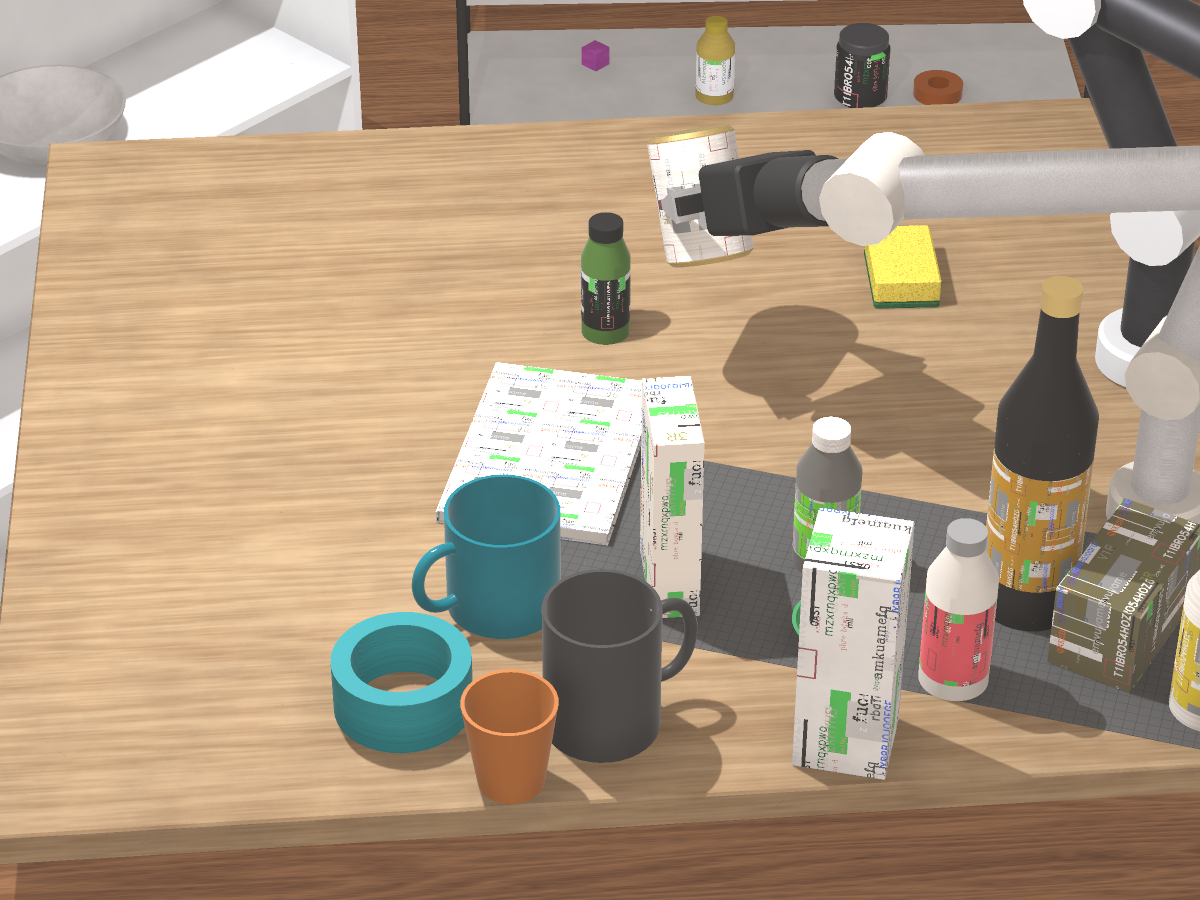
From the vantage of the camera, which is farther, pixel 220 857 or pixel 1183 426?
pixel 220 857

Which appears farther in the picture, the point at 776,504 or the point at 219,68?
the point at 219,68

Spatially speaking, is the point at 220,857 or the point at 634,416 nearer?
the point at 634,416

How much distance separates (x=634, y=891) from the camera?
3.055 m

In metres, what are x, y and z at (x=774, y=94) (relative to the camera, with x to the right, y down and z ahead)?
(0.242, -0.493, 4.245)

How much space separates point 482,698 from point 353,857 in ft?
2.928

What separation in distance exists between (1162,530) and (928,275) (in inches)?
17.47

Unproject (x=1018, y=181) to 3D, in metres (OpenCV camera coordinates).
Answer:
(0.313, -0.201, 2.289)

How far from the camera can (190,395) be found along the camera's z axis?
8.668 feet

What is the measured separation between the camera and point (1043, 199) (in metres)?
2.290

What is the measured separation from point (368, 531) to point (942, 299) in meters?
0.597

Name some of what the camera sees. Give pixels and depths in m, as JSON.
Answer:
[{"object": "mug", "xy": [608, 662], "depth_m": 2.220}]

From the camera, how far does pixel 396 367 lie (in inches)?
105.31

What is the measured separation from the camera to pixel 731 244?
2.550 meters

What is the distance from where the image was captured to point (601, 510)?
2.497 meters

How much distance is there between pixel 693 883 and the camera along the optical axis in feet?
10.052

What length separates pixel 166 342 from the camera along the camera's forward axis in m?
2.704

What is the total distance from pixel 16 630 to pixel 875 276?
2.739 ft
